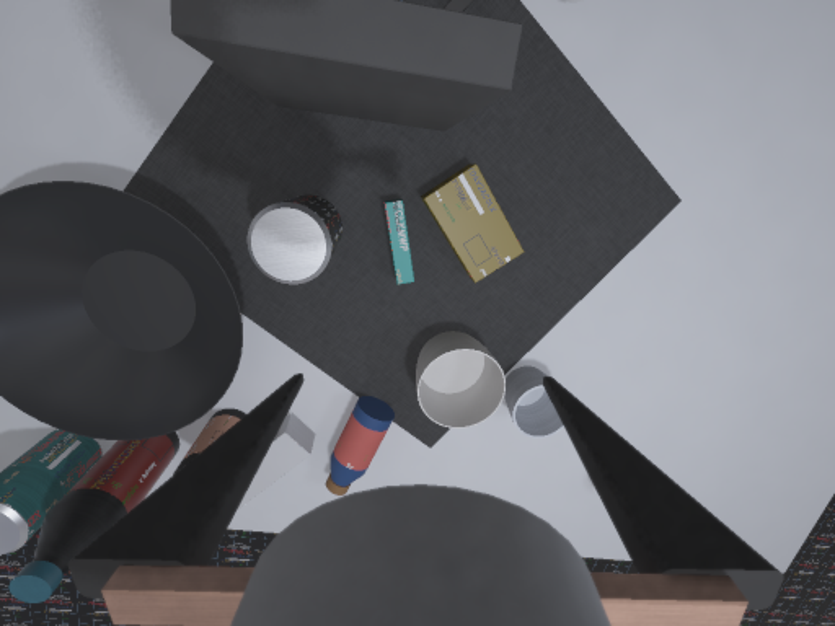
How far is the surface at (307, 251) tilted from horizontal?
0 deg
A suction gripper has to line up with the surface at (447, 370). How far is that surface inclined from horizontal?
0 deg
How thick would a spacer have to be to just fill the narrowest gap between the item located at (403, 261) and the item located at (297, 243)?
0.048 meters
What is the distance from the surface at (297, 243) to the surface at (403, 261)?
0.135 meters
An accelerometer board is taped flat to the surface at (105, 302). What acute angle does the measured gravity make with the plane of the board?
90 deg
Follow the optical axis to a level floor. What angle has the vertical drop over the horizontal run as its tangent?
71 deg
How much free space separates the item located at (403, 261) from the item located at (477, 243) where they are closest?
0.020 meters
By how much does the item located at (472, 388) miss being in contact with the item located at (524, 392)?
0.021 meters
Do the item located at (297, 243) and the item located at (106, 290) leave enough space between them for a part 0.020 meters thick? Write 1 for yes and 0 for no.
1
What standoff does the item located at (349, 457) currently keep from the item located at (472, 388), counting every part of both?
0.044 meters
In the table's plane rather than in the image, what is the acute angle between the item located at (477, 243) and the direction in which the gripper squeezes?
57 deg
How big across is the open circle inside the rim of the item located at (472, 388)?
0.093 meters
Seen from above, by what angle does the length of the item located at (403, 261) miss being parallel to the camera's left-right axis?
82 deg
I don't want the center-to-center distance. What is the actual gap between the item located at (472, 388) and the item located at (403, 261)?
0.074 meters
